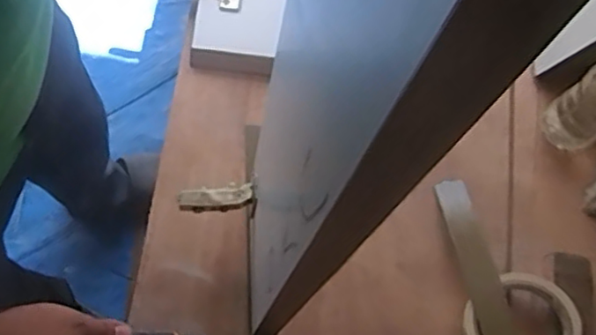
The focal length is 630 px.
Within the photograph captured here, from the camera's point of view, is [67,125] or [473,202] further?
[67,125]

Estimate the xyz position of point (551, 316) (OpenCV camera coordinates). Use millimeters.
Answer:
(233, 140, 628)

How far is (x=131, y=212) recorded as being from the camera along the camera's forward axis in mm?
1177

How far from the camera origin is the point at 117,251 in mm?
1207

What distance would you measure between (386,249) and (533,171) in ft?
0.59

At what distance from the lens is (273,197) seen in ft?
1.78

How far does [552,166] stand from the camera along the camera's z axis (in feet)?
2.36

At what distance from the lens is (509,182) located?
2.286 ft

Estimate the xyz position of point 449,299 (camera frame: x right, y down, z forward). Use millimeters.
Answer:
(141, 126, 624)

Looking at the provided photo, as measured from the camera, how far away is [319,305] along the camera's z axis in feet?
2.05

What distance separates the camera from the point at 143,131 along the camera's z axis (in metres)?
1.29

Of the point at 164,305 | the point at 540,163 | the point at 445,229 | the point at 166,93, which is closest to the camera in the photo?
the point at 164,305

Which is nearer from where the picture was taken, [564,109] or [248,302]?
[248,302]

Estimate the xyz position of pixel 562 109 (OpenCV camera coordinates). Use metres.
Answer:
(0.259, -0.057, 0.677)

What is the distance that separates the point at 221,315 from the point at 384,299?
0.523 ft

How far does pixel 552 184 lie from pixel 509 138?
0.07m

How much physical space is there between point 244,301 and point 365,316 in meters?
0.12

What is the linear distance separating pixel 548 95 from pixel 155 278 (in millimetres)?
457

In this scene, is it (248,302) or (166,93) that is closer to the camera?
(248,302)

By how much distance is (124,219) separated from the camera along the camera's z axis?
3.848 ft

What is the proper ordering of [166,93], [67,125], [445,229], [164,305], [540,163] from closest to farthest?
[164,305], [445,229], [540,163], [67,125], [166,93]

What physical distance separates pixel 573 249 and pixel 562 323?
0.253 ft

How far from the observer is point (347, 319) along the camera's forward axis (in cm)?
62.2
